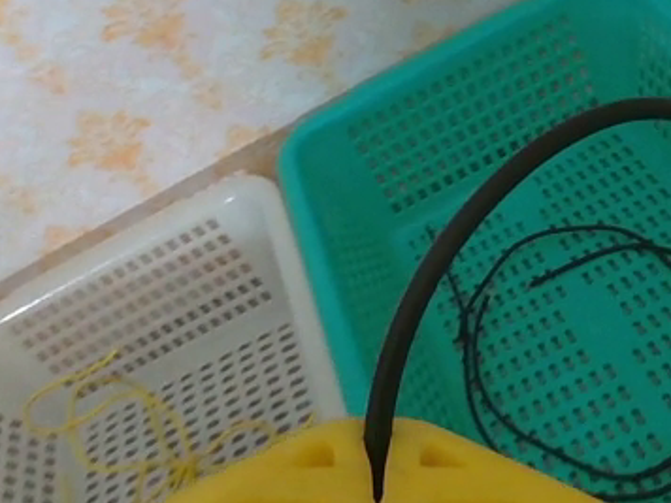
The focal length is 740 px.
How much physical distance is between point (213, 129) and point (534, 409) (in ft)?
0.877

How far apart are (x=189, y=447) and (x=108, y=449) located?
0.069m

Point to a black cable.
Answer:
(622,108)

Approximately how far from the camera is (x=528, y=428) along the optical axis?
0.412 metres

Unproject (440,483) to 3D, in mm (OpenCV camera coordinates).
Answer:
(11, 23, 75)

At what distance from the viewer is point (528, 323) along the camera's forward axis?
449 mm

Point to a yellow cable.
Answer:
[104,422]

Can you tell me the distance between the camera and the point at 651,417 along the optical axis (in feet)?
1.267

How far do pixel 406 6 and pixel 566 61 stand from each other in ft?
0.387

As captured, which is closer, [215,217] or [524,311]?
[524,311]

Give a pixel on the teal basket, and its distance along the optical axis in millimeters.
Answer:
(566,93), 497 millimeters

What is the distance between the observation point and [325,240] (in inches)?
16.93

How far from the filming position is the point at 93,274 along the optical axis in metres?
0.505

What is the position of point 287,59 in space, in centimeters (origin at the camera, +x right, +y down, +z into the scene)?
(-3.1, -12.4, 46.7)

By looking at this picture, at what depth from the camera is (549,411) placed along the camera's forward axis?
412mm

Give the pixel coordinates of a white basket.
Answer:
(114, 262)

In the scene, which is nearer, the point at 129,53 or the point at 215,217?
the point at 129,53

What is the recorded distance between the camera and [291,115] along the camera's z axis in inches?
19.60

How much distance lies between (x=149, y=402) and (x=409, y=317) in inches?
18.94

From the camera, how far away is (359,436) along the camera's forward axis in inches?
3.43

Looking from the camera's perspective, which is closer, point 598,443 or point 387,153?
point 598,443
